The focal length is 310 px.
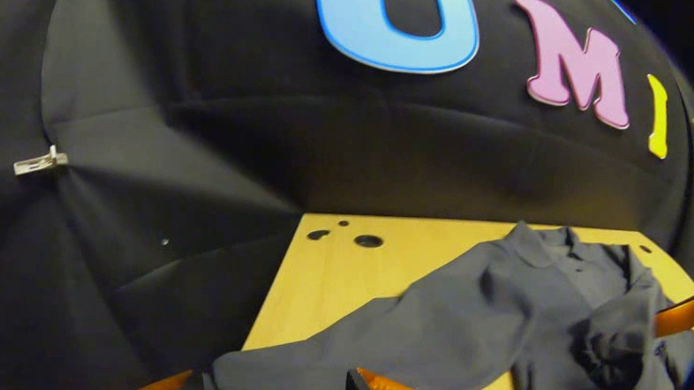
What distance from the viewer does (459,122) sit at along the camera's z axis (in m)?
0.524

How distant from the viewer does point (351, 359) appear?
0.253 m

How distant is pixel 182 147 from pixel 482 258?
22.81 inches

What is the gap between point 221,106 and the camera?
0.485 m

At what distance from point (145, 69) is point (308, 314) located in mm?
546

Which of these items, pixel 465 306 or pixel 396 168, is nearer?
pixel 465 306

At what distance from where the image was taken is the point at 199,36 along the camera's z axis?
1.368 ft

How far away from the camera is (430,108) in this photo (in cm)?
51.0

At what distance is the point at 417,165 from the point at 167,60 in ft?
1.681

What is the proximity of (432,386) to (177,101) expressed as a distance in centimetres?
60.8

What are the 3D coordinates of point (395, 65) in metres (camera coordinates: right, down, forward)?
(0.092, -0.247, 0.462)

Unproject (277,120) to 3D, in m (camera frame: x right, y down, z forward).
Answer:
(-0.115, -0.152, 0.512)

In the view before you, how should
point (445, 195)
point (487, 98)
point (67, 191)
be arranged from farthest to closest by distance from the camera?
1. point (445, 195)
2. point (487, 98)
3. point (67, 191)

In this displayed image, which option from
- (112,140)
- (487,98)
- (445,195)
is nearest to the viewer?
(112,140)

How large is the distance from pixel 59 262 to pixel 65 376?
0.233 meters

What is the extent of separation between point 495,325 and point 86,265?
0.631 metres

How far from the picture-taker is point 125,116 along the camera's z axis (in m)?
0.414

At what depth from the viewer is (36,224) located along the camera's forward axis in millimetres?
269

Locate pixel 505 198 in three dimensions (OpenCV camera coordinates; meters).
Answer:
(0.355, -0.006, 0.607)

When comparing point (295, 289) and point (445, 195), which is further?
point (445, 195)

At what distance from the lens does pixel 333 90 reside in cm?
49.0

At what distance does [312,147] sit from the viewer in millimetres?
547

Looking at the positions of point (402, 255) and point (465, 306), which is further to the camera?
point (402, 255)
